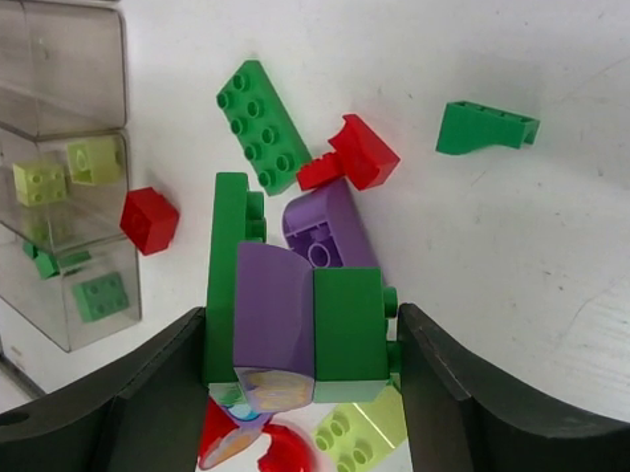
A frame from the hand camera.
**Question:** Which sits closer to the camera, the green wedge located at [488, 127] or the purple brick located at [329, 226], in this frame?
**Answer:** green wedge

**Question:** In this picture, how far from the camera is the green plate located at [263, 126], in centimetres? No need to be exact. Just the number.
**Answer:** 27

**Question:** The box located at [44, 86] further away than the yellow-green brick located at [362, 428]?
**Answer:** Yes.

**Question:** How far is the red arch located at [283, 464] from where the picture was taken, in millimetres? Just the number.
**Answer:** 323

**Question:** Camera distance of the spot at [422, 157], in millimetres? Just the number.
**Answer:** 225

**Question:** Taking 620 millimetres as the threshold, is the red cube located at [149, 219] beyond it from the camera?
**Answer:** No.

